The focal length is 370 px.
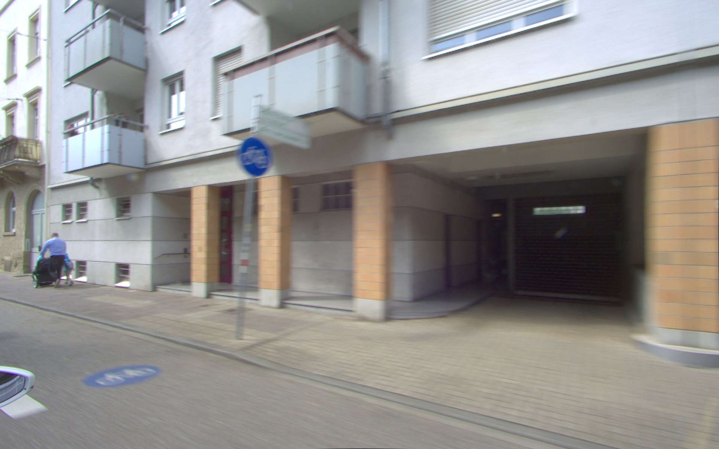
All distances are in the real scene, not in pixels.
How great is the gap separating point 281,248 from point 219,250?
8.52 ft

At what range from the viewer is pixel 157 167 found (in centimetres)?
1074

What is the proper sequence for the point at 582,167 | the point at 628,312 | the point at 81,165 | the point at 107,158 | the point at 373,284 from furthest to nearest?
the point at 81,165, the point at 107,158, the point at 582,167, the point at 628,312, the point at 373,284

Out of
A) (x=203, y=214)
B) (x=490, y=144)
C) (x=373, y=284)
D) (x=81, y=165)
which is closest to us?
(x=490, y=144)

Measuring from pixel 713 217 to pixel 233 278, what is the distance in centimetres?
1060

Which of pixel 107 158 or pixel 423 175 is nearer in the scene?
pixel 423 175

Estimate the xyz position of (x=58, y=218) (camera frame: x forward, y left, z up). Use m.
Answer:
(14.59, 11.98, 0.49)

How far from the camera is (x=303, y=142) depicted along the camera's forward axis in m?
6.30

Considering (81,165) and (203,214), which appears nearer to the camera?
(203,214)

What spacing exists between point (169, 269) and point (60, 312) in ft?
10.9

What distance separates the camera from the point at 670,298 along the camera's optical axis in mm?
4464

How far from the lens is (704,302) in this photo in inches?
169

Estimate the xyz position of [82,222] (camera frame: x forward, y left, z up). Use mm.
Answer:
(13359, 10067, 307)

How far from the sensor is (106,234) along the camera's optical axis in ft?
40.6

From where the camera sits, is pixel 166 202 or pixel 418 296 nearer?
pixel 418 296

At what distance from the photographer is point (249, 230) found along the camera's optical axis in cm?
1053

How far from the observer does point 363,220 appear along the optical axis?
6869mm

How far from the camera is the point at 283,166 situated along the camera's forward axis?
8018 millimetres

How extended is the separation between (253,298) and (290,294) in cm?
97

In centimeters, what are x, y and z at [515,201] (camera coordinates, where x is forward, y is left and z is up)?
(1237, -525, 96)

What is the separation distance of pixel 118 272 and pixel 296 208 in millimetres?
6907

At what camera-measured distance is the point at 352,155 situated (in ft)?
23.1

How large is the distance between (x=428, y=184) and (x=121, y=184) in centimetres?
983
